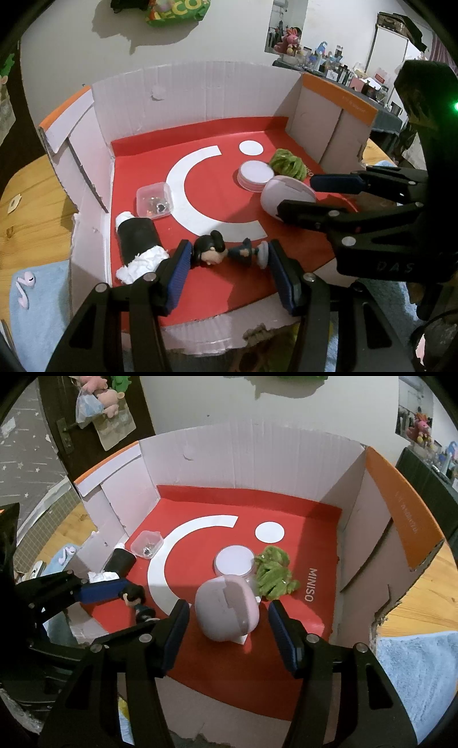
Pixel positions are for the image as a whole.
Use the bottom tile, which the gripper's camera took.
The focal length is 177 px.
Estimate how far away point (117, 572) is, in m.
0.163
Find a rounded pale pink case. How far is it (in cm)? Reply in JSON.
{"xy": [225, 608], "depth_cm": 11.9}
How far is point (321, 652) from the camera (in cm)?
6.3
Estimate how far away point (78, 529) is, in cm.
29.1
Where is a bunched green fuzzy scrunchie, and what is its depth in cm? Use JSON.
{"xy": [273, 571], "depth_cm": 12.8}
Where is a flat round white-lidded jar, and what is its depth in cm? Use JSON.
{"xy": [235, 560], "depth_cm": 16.1}
